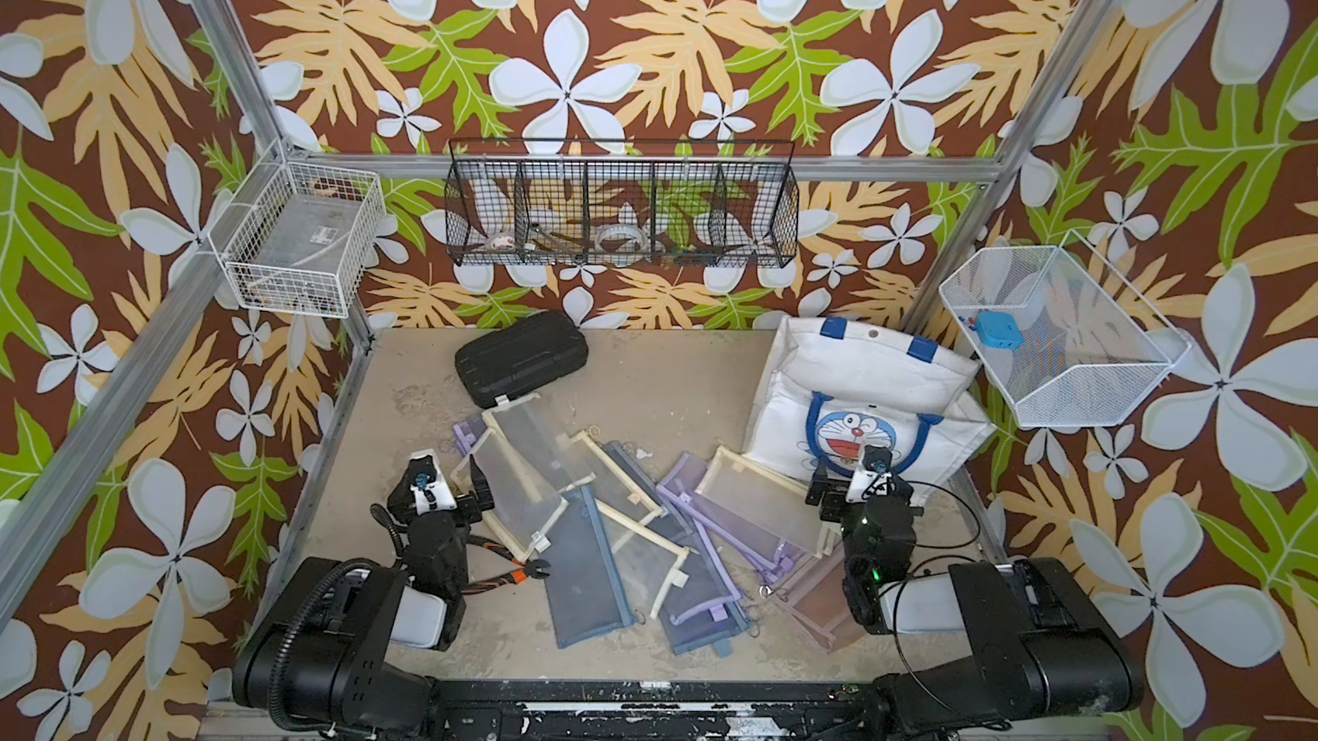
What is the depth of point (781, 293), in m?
1.20
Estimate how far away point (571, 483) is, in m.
0.96
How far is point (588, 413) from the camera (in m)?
1.11
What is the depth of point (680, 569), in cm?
87.6
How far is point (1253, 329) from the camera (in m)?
0.59
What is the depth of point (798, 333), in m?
0.94
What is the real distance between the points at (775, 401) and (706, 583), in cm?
30.4
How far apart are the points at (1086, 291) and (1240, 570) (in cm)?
38.6
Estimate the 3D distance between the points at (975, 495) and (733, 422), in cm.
45.7
